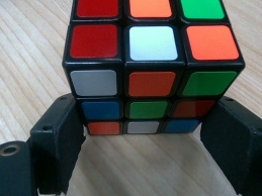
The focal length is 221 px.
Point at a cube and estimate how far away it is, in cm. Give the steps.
Pixel: (149, 43)
Edges: (63, 56), (242, 56)
Apparent size = 242 - 63 = 179 px
Actual size ≈ 5.2 cm
Depth = focal length × actual size / apparent size = 221 × 5.2 / 179 = 6.4 cm
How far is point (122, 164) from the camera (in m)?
0.106
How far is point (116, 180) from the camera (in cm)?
10.2
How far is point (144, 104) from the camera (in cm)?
7.9
